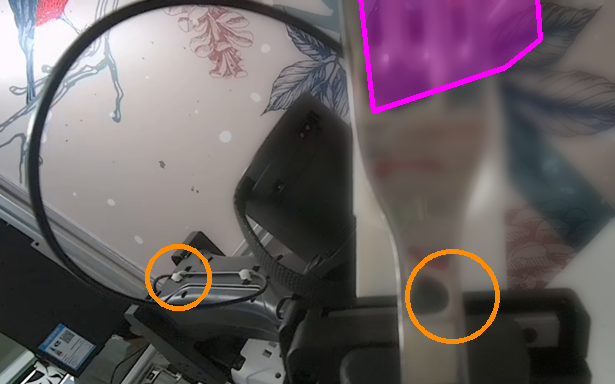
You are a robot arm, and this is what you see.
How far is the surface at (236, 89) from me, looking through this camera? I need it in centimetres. 66.0
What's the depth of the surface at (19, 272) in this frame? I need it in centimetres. 79.5
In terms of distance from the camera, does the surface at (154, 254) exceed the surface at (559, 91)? Yes.
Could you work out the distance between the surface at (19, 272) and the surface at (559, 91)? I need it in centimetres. 82.3
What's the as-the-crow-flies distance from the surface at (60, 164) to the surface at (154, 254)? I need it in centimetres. 15.5
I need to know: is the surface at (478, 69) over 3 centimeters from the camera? Yes.
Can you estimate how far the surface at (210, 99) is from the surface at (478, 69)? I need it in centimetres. 61.8
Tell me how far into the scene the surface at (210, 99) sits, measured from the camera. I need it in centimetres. 66.8
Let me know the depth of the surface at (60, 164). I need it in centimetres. 70.6
